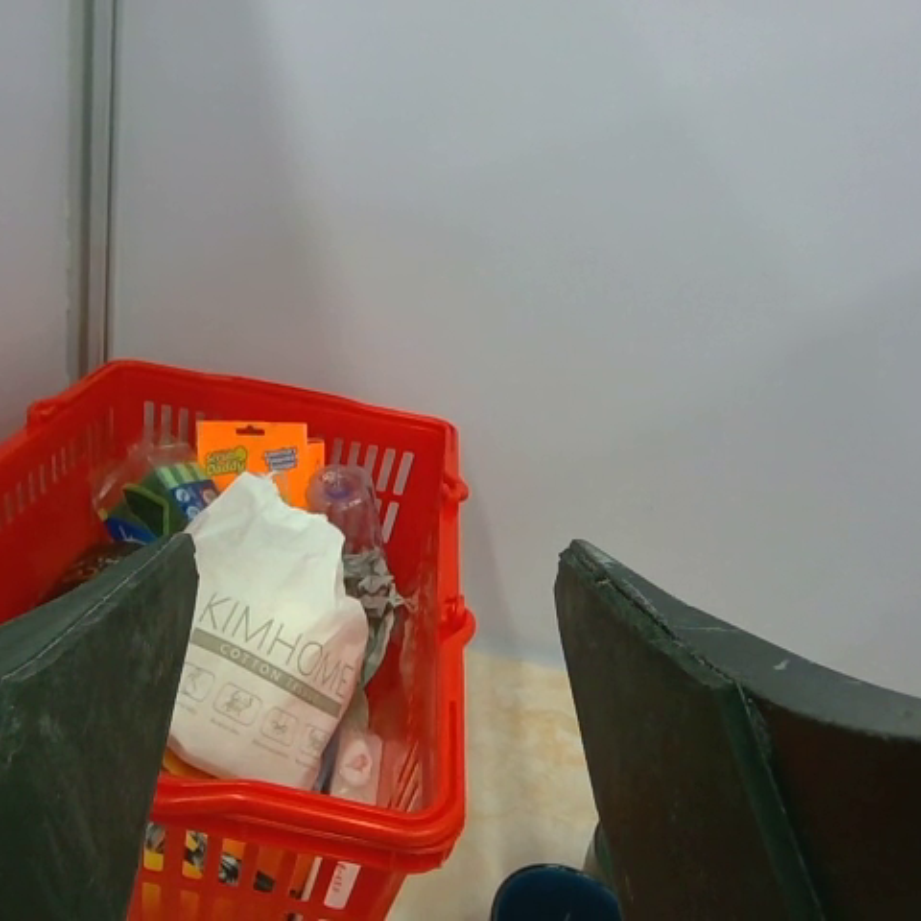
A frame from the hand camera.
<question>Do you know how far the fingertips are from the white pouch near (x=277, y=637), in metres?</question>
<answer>0.274 m.</answer>
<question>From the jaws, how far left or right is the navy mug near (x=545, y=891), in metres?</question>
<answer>Right by 0.106 m.</answer>
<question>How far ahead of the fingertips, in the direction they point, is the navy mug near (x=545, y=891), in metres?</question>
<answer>0.009 m.</answer>
